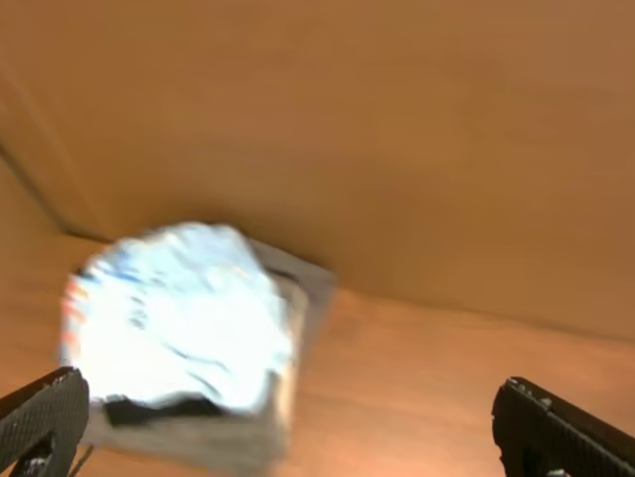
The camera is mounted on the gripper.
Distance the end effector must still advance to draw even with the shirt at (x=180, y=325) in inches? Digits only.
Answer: 12.0
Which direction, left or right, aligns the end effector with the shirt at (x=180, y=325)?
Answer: left
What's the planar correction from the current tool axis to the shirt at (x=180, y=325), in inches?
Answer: left: 4.8; down: 8.4
